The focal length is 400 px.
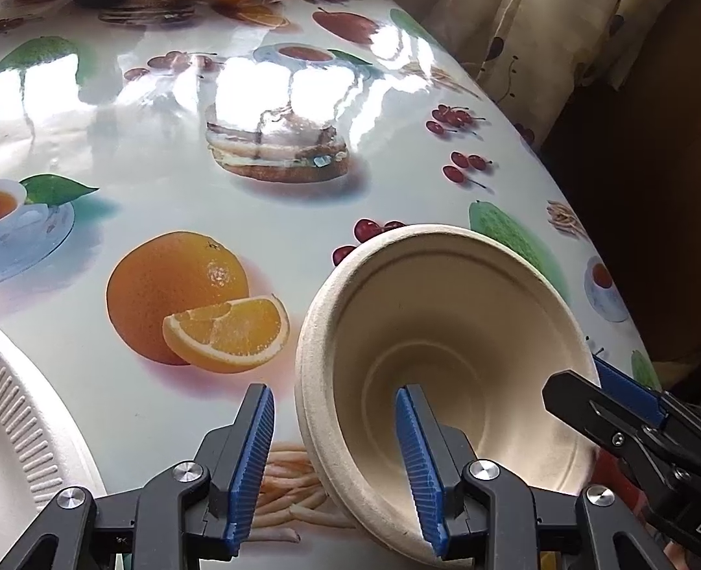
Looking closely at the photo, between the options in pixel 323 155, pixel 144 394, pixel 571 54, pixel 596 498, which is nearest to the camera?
pixel 596 498

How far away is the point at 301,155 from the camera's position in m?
0.238

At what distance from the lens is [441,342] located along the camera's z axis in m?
0.177

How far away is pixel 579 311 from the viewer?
28.0cm

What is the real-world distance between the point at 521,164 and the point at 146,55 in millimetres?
342

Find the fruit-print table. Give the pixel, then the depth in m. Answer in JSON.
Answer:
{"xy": [139, 131], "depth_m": 0.196}

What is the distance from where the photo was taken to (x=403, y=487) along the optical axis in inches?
5.67

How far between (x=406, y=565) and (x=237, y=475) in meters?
0.117

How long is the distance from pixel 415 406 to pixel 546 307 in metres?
0.096

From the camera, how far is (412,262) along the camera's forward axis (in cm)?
15.7

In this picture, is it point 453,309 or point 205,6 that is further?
point 205,6

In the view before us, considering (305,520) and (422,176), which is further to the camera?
(422,176)

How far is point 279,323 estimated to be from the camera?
17.6 centimetres

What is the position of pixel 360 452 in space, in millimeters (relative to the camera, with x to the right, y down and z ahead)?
(4, 66, 148)

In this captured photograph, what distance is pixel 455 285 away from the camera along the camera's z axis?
0.167m

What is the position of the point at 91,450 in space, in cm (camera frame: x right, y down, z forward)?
(-9.6, 6.2, 11.7)

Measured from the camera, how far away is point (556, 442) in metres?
0.146

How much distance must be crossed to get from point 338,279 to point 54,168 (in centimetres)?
16.6
